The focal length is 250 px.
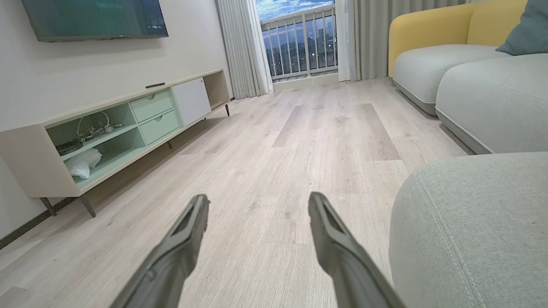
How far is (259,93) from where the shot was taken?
154.31 inches

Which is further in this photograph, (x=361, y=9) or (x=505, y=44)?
(x=361, y=9)

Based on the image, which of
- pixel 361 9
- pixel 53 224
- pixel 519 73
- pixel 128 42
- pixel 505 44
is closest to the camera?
pixel 519 73

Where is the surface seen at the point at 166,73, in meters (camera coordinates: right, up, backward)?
(-1.045, 0.775, -2.379)

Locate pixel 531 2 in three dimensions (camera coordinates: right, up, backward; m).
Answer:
(1.356, 0.803, -1.361)

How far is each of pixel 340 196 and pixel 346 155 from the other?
0.410 meters

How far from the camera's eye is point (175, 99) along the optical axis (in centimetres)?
185.4

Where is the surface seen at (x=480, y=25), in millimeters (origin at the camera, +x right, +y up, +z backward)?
(1676, 1041, -2127)

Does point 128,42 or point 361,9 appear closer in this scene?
point 128,42

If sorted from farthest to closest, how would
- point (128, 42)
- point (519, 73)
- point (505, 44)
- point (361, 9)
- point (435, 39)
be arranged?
point (361, 9) → point (435, 39) → point (128, 42) → point (505, 44) → point (519, 73)

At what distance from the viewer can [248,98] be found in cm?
377.9

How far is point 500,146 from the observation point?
0.911 meters

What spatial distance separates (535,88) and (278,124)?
162.1cm

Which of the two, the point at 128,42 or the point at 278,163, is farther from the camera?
the point at 128,42

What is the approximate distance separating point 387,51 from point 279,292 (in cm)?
362.6

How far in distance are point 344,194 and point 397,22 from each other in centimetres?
234.1

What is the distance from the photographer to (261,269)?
75.4 centimetres

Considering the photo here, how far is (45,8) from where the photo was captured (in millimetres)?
1246

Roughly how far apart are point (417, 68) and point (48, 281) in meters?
2.330

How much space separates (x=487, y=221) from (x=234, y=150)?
5.186 feet

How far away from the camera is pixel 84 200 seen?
1160 millimetres

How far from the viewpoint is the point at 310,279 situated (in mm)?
700

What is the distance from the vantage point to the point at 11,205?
44.70 inches
